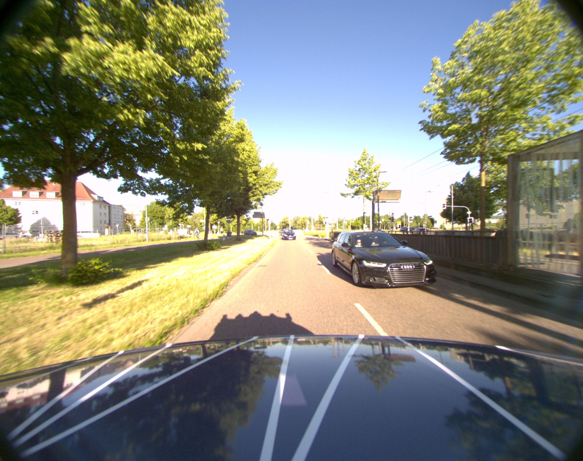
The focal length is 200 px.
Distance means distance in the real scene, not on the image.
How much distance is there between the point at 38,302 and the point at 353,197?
54.8 feet

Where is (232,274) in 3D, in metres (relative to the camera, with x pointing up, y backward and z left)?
(-1.46, -7.23, 2.12)

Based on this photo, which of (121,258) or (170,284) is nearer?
(170,284)

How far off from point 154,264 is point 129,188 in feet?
12.5

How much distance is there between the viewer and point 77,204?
66446mm

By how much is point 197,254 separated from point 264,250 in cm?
448

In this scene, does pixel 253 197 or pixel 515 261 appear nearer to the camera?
pixel 515 261

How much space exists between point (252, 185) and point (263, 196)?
276 cm

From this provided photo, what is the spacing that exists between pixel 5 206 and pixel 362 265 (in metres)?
88.8

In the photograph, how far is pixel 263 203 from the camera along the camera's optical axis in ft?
89.8

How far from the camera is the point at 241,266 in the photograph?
8608mm

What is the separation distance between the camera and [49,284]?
5701 mm

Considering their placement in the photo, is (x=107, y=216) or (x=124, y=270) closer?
(x=124, y=270)

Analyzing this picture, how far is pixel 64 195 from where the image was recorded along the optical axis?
6011 millimetres

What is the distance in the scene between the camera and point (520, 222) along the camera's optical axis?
4.62 m

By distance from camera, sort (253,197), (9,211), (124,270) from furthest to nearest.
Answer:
1. (9,211)
2. (253,197)
3. (124,270)

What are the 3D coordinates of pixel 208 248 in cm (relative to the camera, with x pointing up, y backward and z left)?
(-120, -1527, 625)

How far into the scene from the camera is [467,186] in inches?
1653

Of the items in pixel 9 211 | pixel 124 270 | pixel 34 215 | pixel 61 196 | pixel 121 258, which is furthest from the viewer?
pixel 34 215

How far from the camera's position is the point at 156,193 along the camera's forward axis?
9854mm

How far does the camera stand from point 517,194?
4640 millimetres

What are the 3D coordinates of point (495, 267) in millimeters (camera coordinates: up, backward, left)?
(-851, -5025, -4970)

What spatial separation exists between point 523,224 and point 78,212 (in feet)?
319
